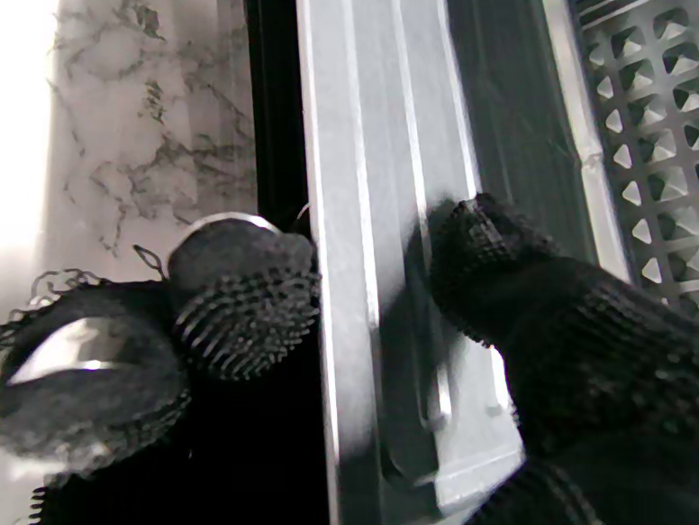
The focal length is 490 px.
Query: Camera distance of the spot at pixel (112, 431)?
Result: I'd say 6.2 centimetres.
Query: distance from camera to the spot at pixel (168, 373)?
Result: Maybe 6.8 centimetres.
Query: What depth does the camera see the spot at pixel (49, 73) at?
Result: The depth is 13.5 centimetres.
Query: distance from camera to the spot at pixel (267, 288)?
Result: 7.5 centimetres from the camera.
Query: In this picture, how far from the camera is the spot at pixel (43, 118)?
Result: Depth: 13.2 centimetres.
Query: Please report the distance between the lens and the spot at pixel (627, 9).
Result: It's 25.9 centimetres away.
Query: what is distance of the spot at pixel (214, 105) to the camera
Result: It's roughly 17.9 centimetres from the lens.
